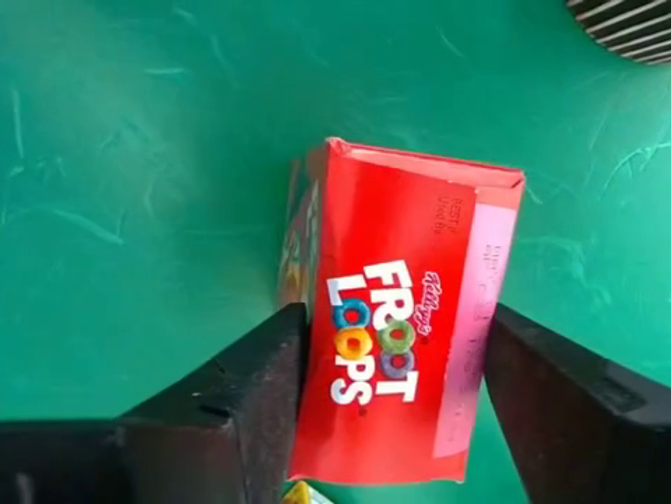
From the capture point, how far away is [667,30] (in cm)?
17.3

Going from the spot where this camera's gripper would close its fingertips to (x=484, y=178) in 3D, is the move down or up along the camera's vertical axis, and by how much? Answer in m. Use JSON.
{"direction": "up", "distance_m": 0.033}

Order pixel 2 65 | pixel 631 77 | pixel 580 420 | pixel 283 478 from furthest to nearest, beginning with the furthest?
pixel 631 77, pixel 2 65, pixel 283 478, pixel 580 420

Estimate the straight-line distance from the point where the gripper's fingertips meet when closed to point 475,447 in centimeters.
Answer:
15.9

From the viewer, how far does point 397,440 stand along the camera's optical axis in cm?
9.2

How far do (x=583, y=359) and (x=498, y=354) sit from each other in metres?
0.021

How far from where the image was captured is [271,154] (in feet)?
0.669

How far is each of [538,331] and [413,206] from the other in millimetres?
34

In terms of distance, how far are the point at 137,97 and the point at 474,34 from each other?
0.151 metres

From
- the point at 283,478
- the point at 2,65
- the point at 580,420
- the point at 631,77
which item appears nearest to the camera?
the point at 580,420

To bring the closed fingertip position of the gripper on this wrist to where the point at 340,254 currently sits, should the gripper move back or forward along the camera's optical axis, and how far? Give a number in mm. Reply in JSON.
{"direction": "back", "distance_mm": 21}

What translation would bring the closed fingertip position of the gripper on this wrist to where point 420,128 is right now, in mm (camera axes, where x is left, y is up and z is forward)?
(-23, 75, 99)

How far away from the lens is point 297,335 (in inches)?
3.56

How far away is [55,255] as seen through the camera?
203mm

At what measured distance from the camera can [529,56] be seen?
0.206m

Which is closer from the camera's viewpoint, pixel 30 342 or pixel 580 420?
pixel 580 420

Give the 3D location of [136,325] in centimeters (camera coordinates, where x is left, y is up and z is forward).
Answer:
(9.0, -3.3, 21.0)

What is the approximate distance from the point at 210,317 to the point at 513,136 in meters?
0.165

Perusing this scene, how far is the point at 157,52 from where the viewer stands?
0.637ft

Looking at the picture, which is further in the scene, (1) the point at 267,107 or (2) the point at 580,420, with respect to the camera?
(1) the point at 267,107

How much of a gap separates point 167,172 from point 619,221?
219 millimetres

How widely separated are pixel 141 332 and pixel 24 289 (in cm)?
5.2

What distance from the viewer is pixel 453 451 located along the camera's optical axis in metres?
0.096

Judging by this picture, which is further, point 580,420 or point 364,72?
point 364,72

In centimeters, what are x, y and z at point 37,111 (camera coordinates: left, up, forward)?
(12.3, 5.8, 19.4)

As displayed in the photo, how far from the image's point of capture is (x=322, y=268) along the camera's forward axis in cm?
8.9

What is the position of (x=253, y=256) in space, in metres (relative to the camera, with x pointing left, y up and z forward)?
(0.037, -0.002, 0.210)
